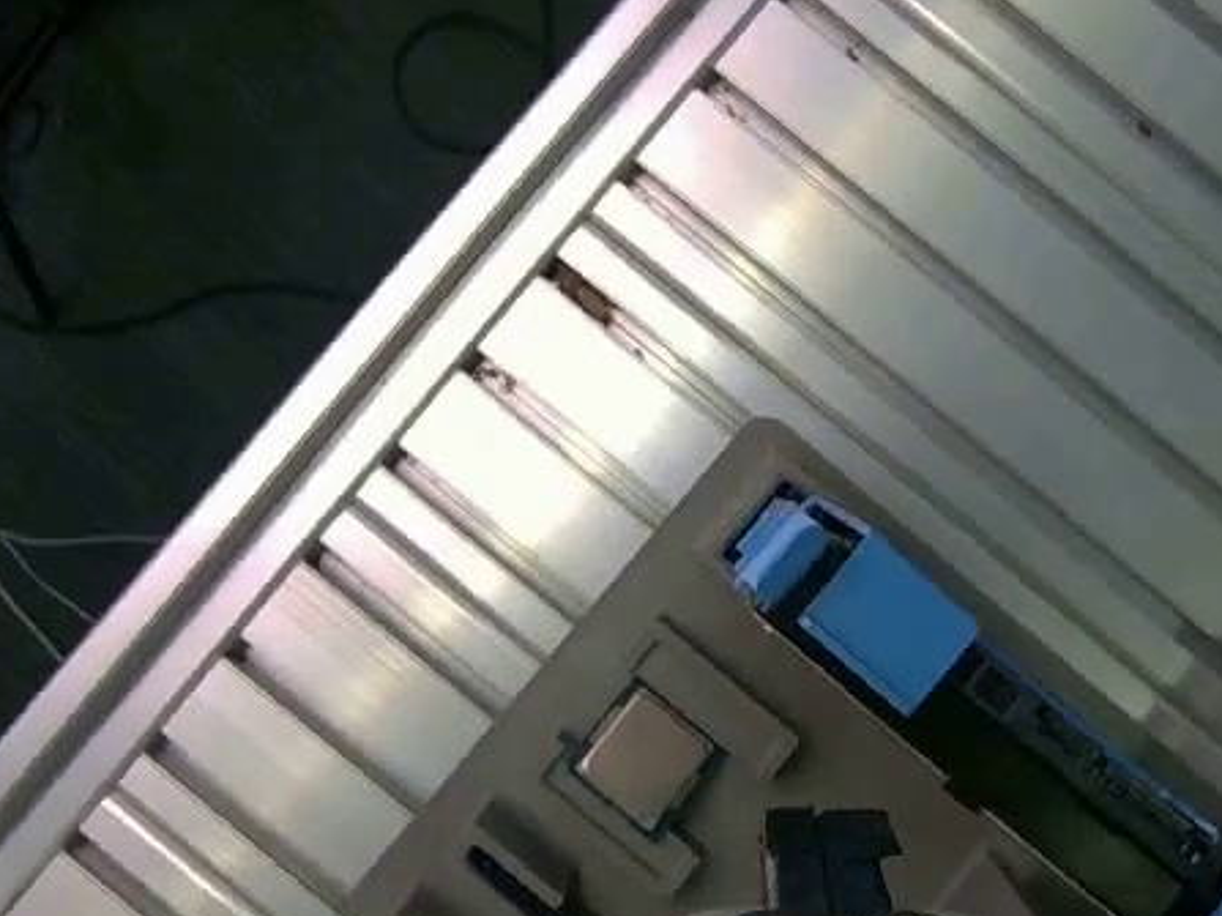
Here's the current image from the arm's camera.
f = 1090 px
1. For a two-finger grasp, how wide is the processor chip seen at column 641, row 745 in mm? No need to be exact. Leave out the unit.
33
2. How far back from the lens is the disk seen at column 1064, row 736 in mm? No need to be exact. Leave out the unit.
196
